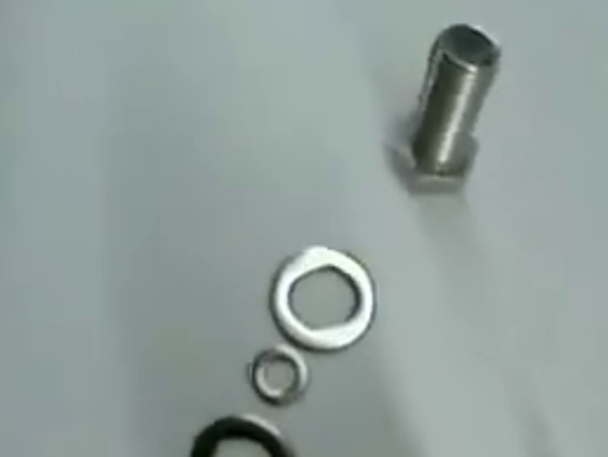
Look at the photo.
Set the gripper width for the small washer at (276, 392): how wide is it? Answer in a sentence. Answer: The small washer at (276, 392) has a width of 1.9 centimetres.
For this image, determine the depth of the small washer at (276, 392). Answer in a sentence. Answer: The depth of the small washer at (276, 392) is 15.7 centimetres.
